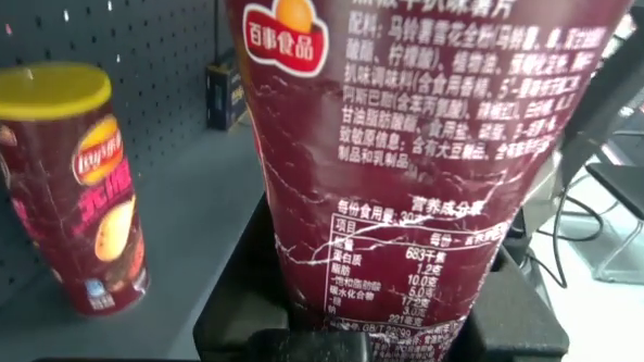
Query: Where along the depth axis is point (367, 179), counting from the camera?
(A) 27 millimetres
(B) 56 millimetres
(C) 115 millimetres
(D) 239 millimetres
Result: (B) 56 millimetres
Query: Give me the depth of point (60, 325).
(A) 544 millimetres
(B) 1830 millimetres
(C) 297 millimetres
(D) 998 millimetres
Result: (C) 297 millimetres
Query: is point (102, 207) closer than 380 millimetres to the camera
(A) No
(B) Yes
Result: (B) Yes
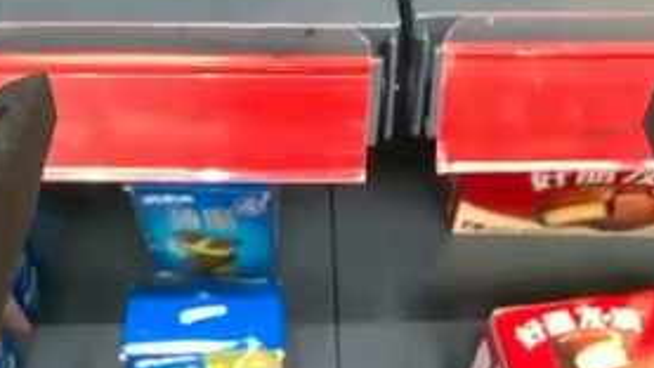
Query: Where along the depth axis is point (20, 27), counting from the camera?
(A) 124 millimetres
(B) 224 millimetres
Result: (B) 224 millimetres
Query: Give me the depth of the red shelf rail at (187, 114).
(A) 122 millimetres
(B) 234 millimetres
Result: (B) 234 millimetres
Query: is point (636, 199) closer than 880 millimetres to the camera
(A) No
(B) Yes
Result: (B) Yes
